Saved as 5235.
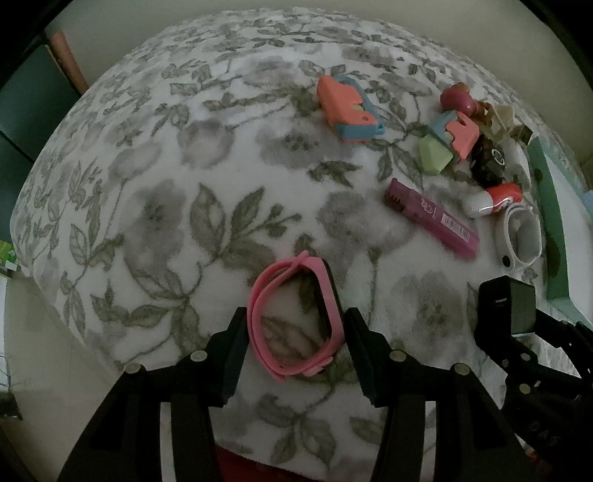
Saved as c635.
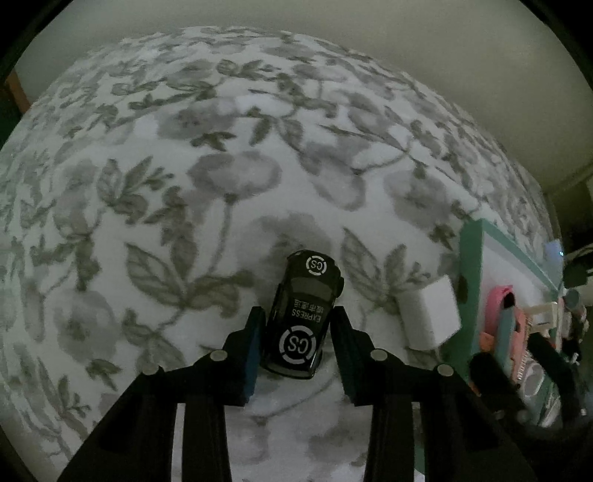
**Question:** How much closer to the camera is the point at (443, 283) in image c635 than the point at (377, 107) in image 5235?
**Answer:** 0.035 meters.

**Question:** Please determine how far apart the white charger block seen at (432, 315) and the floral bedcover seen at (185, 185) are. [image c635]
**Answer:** 0.192 meters.

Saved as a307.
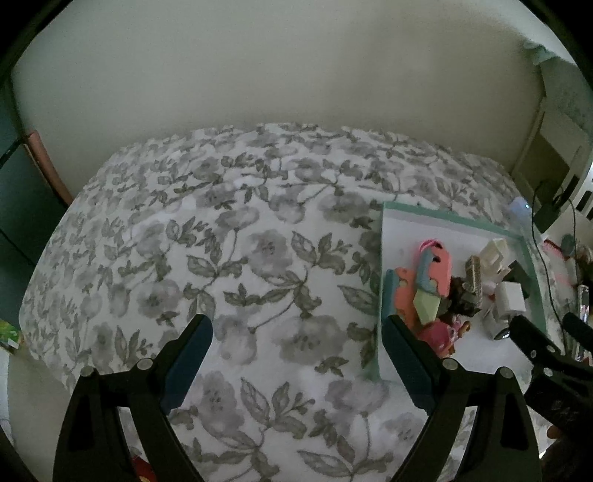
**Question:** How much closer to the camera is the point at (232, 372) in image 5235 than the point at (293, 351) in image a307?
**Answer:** 0.149 meters.

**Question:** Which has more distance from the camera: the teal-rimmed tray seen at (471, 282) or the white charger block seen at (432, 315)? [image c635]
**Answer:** The teal-rimmed tray.

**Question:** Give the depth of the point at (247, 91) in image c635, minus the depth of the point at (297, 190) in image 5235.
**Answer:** 0.038 meters.

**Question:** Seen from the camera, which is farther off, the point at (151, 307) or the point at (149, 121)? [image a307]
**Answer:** The point at (149, 121).

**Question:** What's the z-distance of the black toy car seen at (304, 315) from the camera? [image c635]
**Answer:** 0.107 meters.

